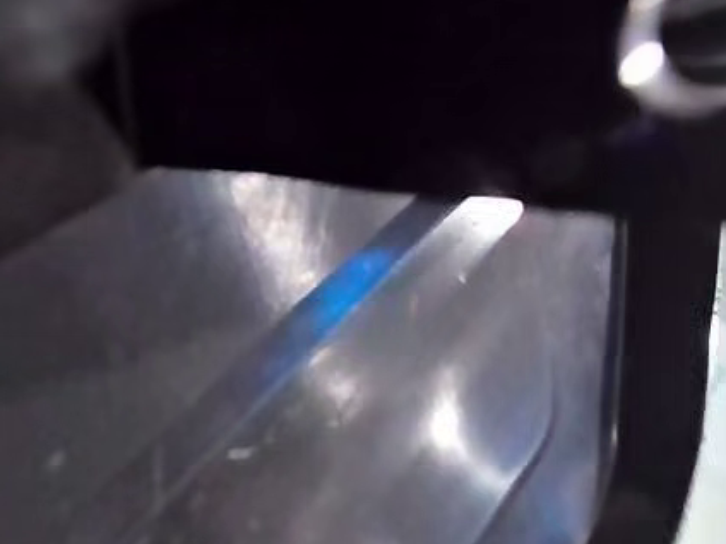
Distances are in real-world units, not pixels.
Calculate the distance from pixel [264, 166] to pixel [625, 74].
42 millimetres.
How far from pixel [89, 147] is pixel [678, 45]?
70 millimetres.
Please estimate how far pixel [41, 356] lies from pixel [535, 106].
77 millimetres.
Pixel [678, 45] and pixel [136, 303]: which one is nearer to the camera?
Pixel [678, 45].
I want to know how far pixel [89, 147] is from the camera.
63 millimetres.
Please tell me the depth of pixel [535, 106] as seen from the camera.
61 millimetres.
